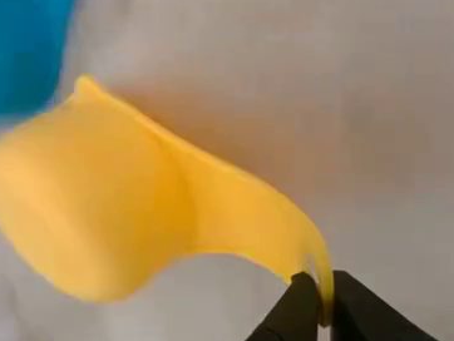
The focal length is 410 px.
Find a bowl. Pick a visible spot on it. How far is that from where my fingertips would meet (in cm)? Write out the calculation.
Where the fingertips would meet: pixel (316, 290), depth ≈ 10.9 cm
Bowl: pixel (87, 225), depth ≈ 12.1 cm
Ahead = object depth − fingertip depth = 12.1 − 10.9 = 1.2 cm
Right of the fingertips ≈ -6.7 cm
Down from the fingertips ≈ -1.7 cm
Distance = √(ahead² + right² + down²) = √(1.2² + (-6.7)² + (-1.7)²) = 7.0 cm
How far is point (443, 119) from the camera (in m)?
0.123
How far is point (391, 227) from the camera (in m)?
0.143
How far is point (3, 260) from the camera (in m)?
0.207
